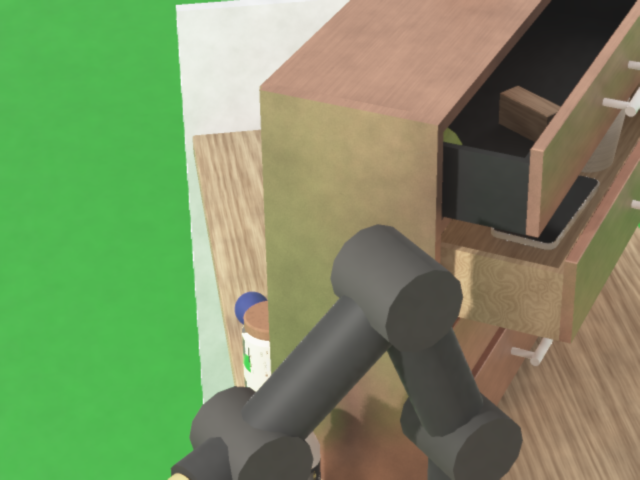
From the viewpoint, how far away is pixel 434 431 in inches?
62.08

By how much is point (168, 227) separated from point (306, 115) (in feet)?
6.51

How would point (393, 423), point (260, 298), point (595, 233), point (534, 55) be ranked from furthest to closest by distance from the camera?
point (260, 298) > point (534, 55) > point (393, 423) > point (595, 233)

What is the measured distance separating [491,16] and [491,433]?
428mm

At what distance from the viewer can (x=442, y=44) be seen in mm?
1660

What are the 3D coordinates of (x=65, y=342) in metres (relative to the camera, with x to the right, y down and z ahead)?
(-0.478, 0.193, 3.196)

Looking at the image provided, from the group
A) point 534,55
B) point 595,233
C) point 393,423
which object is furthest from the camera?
point 534,55

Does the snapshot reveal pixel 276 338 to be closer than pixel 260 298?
Yes

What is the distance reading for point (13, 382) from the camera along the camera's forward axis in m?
3.09

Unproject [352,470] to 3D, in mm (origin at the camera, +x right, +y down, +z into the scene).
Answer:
(34, 241, 1781)

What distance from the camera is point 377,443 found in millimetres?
1746

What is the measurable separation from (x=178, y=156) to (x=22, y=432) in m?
0.99

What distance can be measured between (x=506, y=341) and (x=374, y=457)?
0.697 feet

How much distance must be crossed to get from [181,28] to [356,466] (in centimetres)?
82.2

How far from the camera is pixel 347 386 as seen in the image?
1.50 metres

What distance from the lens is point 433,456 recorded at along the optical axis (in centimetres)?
159.5

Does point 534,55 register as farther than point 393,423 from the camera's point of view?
Yes

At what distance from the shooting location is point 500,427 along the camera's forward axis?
157.5cm

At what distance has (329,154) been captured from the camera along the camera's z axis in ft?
5.21

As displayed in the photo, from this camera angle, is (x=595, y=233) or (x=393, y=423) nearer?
(x=595, y=233)

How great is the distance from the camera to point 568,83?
1.82 metres

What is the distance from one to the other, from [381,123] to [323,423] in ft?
1.22

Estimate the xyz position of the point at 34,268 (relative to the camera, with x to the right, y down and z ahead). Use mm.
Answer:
(-573, 57, 3413)
